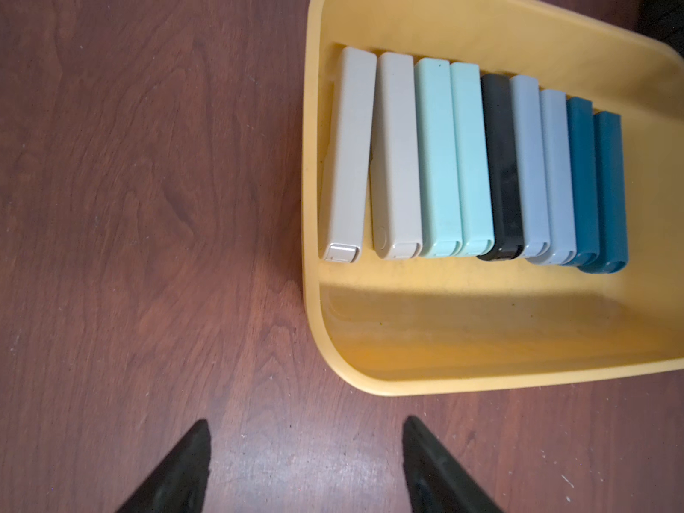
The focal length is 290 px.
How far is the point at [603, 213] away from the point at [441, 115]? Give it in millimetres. The actual distance between the point at [603, 213] and the point at [441, 115] is close to 165mm.
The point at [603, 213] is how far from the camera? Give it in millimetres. From the lens, the point at [603, 213] is about 268mm away.
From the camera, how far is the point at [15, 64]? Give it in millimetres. The camera is separated from the point at [15, 64] by 165mm.
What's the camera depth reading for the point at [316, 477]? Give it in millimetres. From the lens, the point at [316, 477] is about 215mm away.
